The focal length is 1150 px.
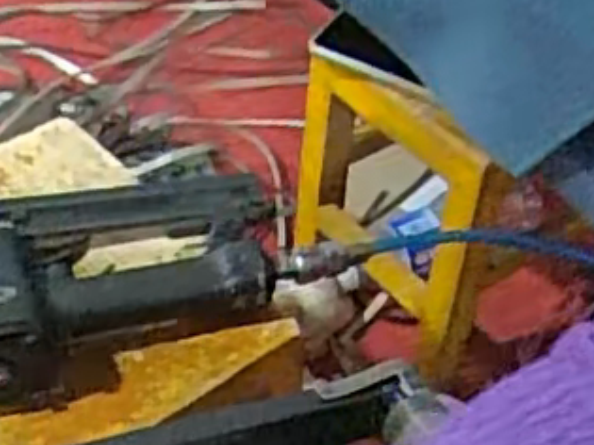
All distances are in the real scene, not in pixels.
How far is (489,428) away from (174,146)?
0.862 metres

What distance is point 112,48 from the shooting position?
1337 millimetres

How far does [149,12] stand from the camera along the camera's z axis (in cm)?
140.6

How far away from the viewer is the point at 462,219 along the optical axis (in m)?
0.868

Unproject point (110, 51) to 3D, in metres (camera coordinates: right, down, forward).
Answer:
(-0.217, -0.199, 1.326)

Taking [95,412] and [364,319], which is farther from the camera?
[364,319]

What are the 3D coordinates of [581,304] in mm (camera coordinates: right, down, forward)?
(266, 77, 1088)

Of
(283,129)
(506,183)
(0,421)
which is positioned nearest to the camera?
(0,421)

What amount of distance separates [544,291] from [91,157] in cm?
46.4

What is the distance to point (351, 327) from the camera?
1033 millimetres

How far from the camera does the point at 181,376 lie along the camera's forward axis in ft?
2.228

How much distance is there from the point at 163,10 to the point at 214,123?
0.742ft

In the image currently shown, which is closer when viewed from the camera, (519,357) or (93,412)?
(93,412)

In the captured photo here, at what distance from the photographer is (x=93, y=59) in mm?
1319

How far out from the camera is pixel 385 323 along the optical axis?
1.050 metres

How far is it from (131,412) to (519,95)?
1.188 feet

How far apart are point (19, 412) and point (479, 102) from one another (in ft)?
1.281

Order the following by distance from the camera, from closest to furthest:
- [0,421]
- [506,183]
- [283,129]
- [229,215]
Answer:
1. [0,421]
2. [229,215]
3. [506,183]
4. [283,129]

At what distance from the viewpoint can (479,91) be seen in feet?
2.719

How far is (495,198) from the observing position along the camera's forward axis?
33.04 inches

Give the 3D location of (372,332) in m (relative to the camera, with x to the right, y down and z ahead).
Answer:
(0.068, 0.099, 1.043)

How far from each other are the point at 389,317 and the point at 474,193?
244mm

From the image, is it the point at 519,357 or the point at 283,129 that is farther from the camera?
the point at 283,129
